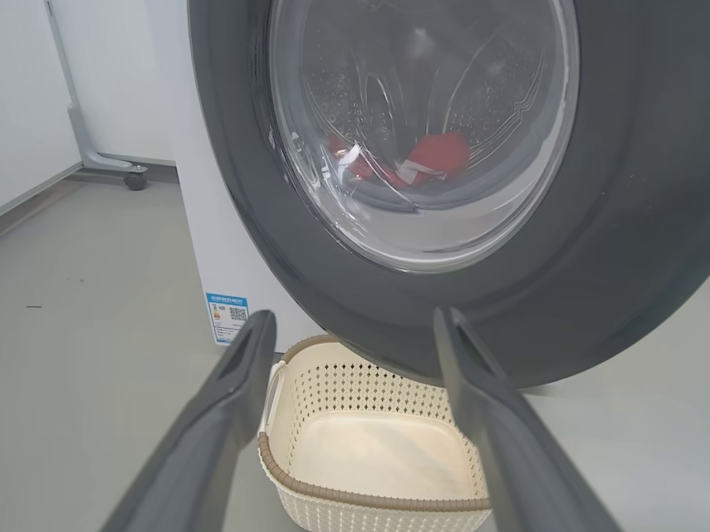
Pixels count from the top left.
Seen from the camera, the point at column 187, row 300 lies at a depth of 30.4 inches.
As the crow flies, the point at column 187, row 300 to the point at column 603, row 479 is 28.8 inches.
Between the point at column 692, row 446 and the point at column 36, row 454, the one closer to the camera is the point at column 36, row 454.
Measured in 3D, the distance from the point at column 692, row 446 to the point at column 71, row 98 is 59.8 inches.
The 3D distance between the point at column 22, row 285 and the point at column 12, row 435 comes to 14.9 inches.
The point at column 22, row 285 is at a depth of 30.6 inches.
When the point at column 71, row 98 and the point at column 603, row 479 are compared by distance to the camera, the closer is the point at column 603, row 479.
